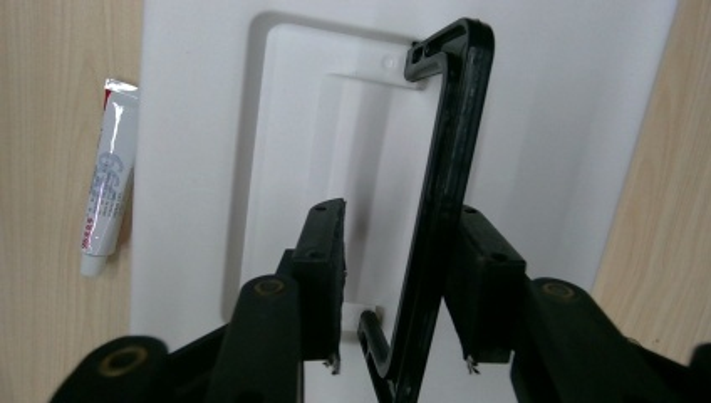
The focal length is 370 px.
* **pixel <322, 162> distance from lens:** 12 centimeters
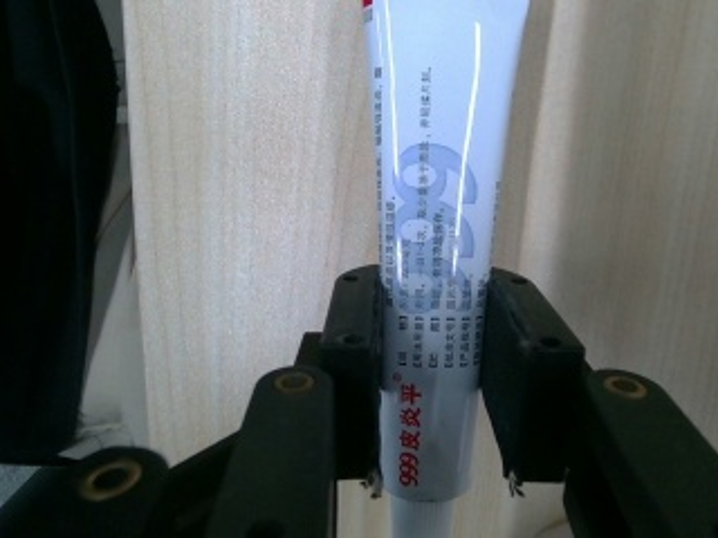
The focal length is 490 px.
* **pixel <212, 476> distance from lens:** 7 centimeters
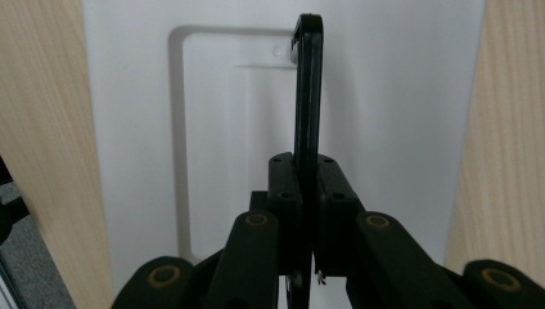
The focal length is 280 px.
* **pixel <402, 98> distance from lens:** 16 centimeters
